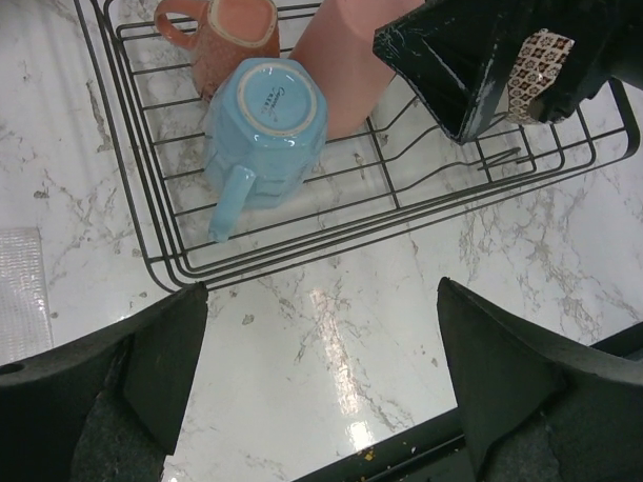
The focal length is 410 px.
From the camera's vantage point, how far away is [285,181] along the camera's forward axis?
27.9 centimetres

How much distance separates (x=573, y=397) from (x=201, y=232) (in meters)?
0.318

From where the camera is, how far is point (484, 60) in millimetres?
150

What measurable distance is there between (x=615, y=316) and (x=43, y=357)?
1.777 ft

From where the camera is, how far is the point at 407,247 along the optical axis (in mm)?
400

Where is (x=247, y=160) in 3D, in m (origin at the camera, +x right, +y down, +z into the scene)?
(-0.045, -0.049, 0.250)

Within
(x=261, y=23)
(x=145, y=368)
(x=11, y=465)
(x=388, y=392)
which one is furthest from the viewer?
(x=388, y=392)

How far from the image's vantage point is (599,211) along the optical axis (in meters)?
0.472

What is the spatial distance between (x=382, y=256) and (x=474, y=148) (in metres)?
0.160

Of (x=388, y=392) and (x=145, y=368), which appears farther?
(x=388, y=392)

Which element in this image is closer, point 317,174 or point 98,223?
point 98,223

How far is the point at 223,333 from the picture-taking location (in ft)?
1.126

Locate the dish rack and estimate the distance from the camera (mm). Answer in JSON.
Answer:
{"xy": [300, 262], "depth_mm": 368}

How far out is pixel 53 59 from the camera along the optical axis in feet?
1.108

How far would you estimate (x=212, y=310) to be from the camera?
34.3 cm

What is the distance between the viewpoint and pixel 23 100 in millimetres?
327

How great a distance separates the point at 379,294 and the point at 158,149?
0.764 ft

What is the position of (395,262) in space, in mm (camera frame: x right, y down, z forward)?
(70, 21, 393)
